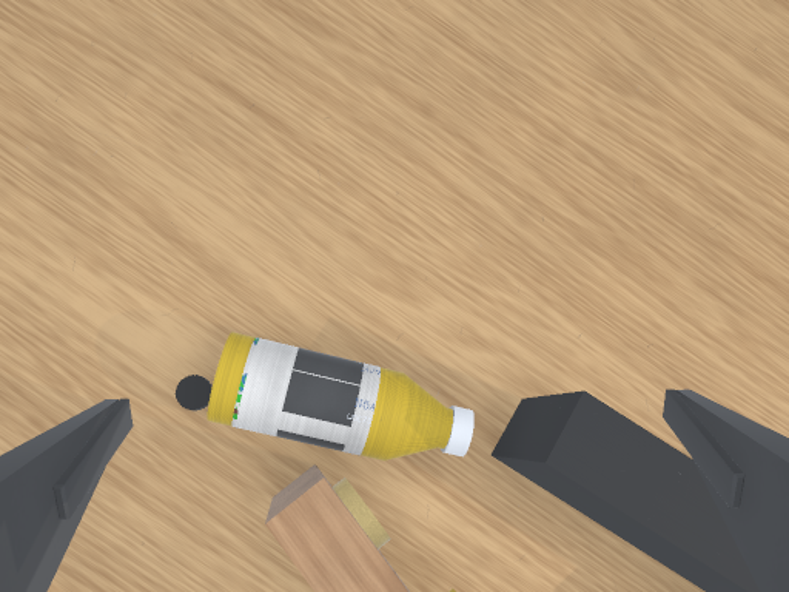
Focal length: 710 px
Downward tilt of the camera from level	77 deg
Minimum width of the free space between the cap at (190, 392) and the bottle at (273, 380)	0.4 cm
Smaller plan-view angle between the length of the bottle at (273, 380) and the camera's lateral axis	13 deg
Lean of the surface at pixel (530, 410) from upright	0 deg
